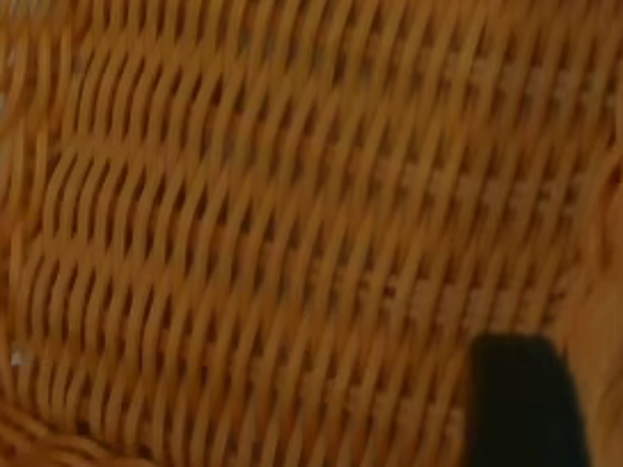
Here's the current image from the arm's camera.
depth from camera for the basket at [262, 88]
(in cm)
29.8 centimeters

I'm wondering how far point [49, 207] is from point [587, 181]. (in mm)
125 millimeters

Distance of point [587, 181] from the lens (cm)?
27.4 centimeters

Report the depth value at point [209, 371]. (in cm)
30.7 centimeters

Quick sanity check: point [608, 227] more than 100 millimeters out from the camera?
yes

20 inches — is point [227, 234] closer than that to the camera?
yes

